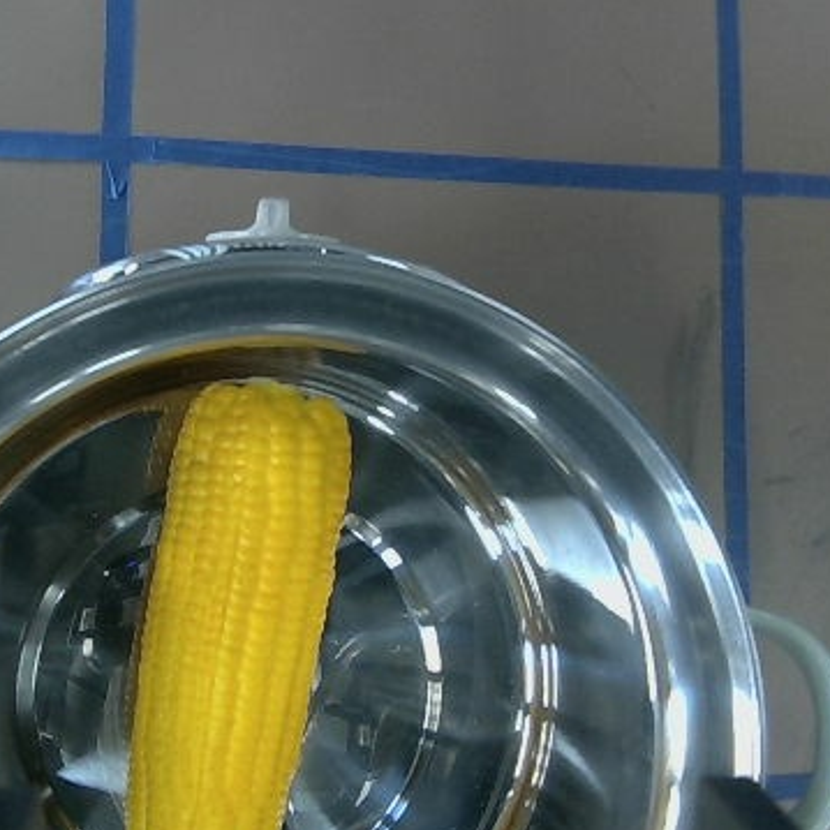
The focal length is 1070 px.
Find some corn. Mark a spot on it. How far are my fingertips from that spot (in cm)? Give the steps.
Where the fingertips would meet: at (359, 806), depth ≈ 16.0 cm
Corn: at (262, 454), depth ≈ 28.7 cm
Forward = object depth - fingertip depth = 28.7 - 16.0 = 12.7 cm
Right of the fingertips ≈ -1.7 cm
Down from the fingertips ≈ -4.8 cm
Distance = sqrt(forward^2 + right^2 + down^2) = sqrt(12.7^2 + (-1.7)^2 + (-4.8)^2) = 13.7 cm
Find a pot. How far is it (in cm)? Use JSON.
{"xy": [539, 667], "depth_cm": 31.8}
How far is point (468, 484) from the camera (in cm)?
31.9
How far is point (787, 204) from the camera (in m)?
0.427
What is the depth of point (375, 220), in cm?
39.4
